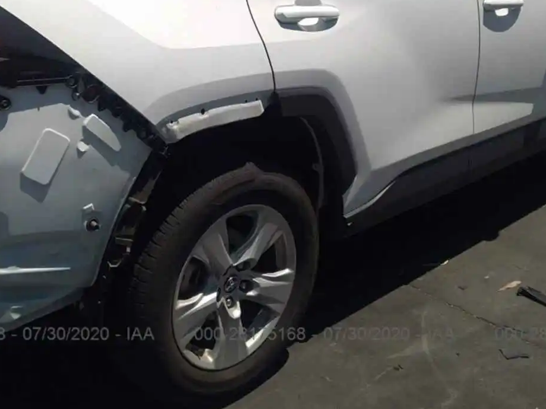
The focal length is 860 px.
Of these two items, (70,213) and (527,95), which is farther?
(527,95)

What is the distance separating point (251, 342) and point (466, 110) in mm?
1363

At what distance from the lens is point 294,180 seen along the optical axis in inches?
119

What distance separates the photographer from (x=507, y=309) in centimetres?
380

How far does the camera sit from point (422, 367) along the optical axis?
3370 mm

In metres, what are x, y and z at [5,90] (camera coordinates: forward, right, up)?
(2.15, -0.69, 0.29)

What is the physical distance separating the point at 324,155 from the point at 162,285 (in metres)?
0.80

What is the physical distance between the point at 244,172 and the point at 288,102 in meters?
0.27

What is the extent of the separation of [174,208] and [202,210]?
9cm

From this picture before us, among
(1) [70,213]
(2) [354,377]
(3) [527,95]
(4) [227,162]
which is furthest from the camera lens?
(3) [527,95]

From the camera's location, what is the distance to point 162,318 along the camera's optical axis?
269 cm

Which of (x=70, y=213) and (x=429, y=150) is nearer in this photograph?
(x=70, y=213)

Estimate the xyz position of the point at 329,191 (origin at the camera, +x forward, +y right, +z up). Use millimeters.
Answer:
(3220, 203, 52)

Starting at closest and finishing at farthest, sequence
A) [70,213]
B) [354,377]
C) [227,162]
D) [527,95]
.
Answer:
1. [70,213]
2. [227,162]
3. [354,377]
4. [527,95]

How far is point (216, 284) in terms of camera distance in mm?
2887

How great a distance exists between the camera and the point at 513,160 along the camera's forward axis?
4182 millimetres

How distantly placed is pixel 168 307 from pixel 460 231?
7.30 feet

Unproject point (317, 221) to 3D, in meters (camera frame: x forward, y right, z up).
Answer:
(3.23, 0.16, -0.06)

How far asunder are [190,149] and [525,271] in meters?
2.07

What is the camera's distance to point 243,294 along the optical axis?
3.01 meters

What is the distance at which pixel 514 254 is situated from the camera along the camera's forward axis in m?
4.28

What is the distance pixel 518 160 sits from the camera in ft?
14.1

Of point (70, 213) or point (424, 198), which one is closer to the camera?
point (70, 213)
